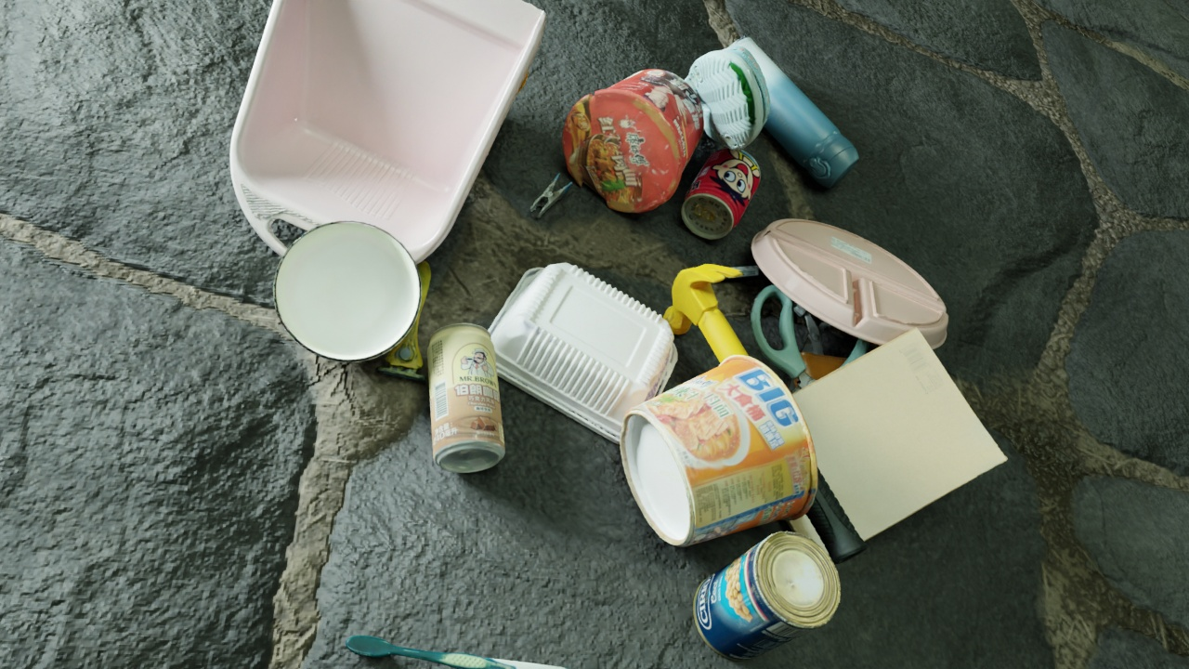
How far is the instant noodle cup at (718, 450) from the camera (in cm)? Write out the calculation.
Opposite edges: (635, 501), (803, 418)
True span across the view ≈ 15.9 cm
Apparent span = √((803 − 635)² + (501 − 418)²) = 187 px
Focal length ≈ 850 px
Distance = focal length × true span ÷ apparent span = 850 × 15.9 ÷ 187 = 72.3 cm
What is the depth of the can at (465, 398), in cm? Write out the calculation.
Opposite edges: (460, 324), (470, 472)
True span across the view ≈ 12.5 cm
Apparent span = √((470 − 460)² + (472 − 324)²) = 148 px
Distance = focal length × true span ÷ apparent span = 850 × 12.5 ÷ 148 = 71.8 cm
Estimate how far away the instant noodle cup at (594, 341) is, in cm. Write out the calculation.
Opposite edges: (506, 301), (662, 391)
True span across the view ≈ 16.8 cm
Apparent span = √((662 − 506)² + (391 − 301)²) = 180 px
Distance = focal length × true span ÷ apparent span = 850 × 16.8 ÷ 180 = 79.3 cm
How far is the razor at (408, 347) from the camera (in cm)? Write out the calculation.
Opposite edges: (418, 263), (412, 380)
True span across the view ≈ 10.5 cm
Apparent span = √((418 − 412)² + (380 − 263)²) = 117 px
Distance = focal length × true span ÷ apparent span = 850 × 10.5 ÷ 117 = 76.3 cm
